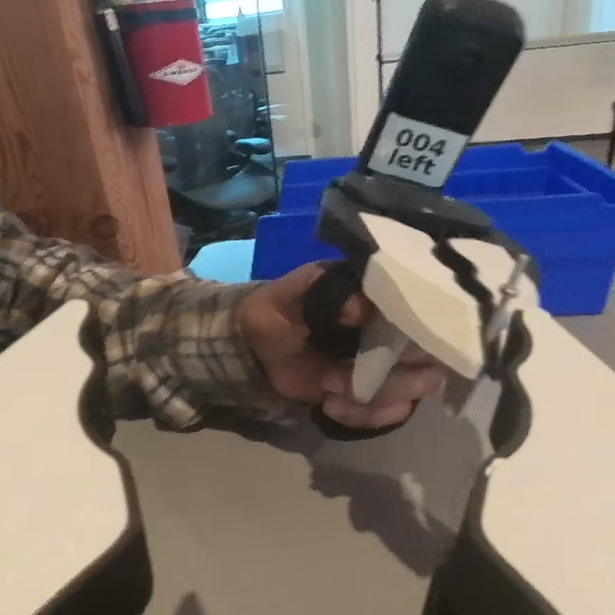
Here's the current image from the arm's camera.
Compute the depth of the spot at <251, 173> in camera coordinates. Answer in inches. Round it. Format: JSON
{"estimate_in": 108}
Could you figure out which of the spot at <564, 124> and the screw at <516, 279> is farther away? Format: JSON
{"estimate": "spot at <564, 124>"}
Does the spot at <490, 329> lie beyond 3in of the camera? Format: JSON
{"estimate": true}
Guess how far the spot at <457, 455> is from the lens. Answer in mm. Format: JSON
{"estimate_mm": 323}
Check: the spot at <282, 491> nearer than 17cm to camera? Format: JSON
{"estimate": false}
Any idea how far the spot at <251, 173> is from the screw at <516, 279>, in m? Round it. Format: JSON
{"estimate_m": 2.68}
